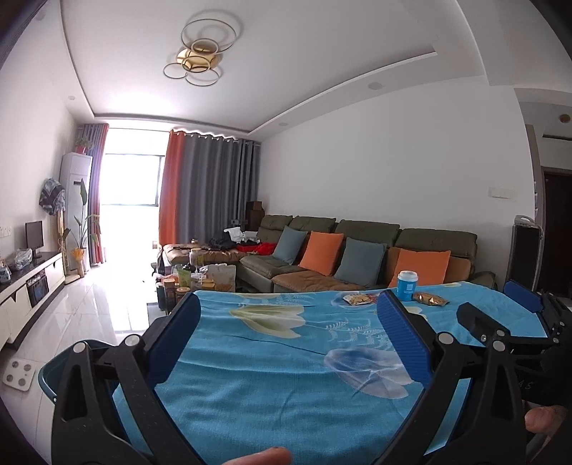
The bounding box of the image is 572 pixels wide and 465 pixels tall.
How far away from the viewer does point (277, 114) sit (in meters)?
3.158

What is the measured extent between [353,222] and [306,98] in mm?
1805

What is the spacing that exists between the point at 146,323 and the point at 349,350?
1.887 metres

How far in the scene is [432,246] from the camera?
4.820ft

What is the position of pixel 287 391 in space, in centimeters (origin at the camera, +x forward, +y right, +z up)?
(21.6, -0.1, -19.6)

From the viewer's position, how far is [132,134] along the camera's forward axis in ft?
9.629

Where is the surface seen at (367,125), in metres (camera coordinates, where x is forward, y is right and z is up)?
(2.300, 0.946, 1.262)

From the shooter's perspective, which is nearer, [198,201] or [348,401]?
[348,401]

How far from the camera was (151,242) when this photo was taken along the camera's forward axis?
11.271 feet

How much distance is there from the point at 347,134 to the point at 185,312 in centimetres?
289.7

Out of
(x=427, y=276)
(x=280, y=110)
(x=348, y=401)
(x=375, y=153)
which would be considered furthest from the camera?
(x=280, y=110)

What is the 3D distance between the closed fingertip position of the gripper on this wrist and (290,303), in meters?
0.406

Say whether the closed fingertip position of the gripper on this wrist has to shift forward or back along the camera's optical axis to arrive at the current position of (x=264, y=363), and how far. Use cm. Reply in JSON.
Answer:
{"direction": "forward", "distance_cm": 14.1}

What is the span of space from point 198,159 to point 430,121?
3.666 metres

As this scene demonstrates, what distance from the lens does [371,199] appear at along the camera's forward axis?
2271mm

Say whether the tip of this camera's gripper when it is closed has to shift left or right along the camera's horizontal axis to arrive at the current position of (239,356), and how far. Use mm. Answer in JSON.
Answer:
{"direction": "left", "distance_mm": 72}

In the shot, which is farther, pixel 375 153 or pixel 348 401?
pixel 375 153

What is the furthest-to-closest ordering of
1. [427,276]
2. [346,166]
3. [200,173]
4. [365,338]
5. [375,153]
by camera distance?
1. [200,173]
2. [346,166]
3. [375,153]
4. [427,276]
5. [365,338]

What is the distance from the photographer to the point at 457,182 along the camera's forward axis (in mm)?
1487

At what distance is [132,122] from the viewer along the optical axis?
2644 mm

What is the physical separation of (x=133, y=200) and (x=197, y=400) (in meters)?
4.079

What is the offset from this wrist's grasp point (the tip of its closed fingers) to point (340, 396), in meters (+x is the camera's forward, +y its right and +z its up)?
(0.077, 0.064, -0.167)

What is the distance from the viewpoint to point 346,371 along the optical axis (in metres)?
0.255

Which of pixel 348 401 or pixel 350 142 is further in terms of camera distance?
pixel 350 142

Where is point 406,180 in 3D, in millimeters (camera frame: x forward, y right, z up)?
(1918, 1168, 500)

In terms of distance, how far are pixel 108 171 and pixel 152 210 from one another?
1.174 metres

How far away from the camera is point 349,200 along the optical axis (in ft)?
8.267
